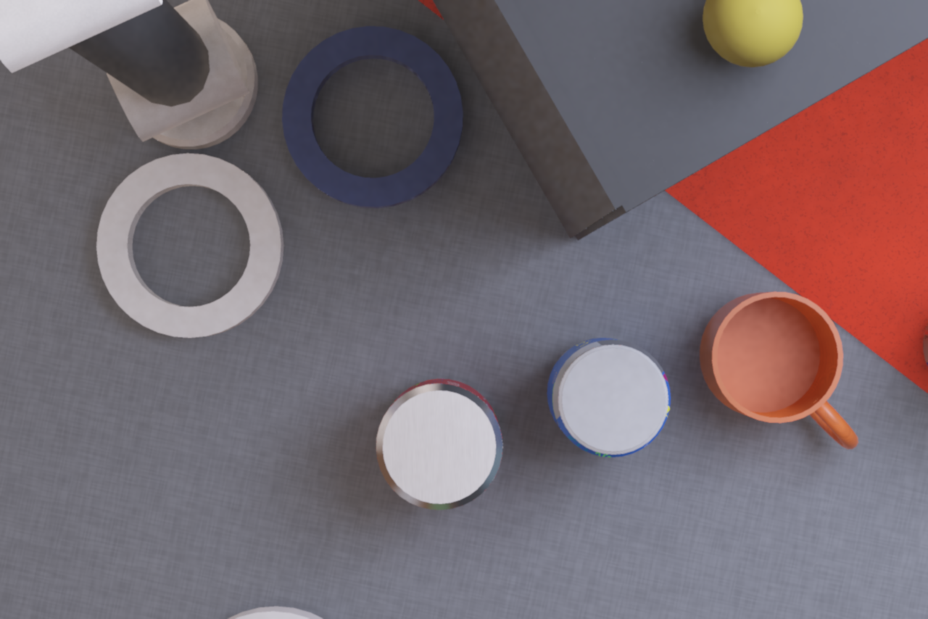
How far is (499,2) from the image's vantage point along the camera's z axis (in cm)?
112.5

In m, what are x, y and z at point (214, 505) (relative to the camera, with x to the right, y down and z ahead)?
(-0.156, 0.123, 1.604)

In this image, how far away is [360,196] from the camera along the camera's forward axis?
5.184 ft

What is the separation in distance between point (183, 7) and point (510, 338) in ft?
0.973

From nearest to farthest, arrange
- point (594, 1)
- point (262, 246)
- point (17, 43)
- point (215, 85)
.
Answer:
point (17, 43) < point (594, 1) < point (215, 85) < point (262, 246)

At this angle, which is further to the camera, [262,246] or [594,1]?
[262,246]

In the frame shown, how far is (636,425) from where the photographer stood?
147.8cm

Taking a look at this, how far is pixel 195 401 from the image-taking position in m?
1.604

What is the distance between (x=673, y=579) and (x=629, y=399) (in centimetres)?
17.6

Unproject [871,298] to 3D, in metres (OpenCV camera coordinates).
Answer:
(0.255, -0.007, 1.602)

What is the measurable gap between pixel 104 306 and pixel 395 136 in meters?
0.211

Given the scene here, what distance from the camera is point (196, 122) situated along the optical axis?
1.569m

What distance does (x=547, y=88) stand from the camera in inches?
44.30

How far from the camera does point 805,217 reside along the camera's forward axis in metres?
1.602

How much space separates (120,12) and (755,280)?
0.643 m

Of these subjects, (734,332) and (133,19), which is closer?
(133,19)

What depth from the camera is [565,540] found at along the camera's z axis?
5.263 ft
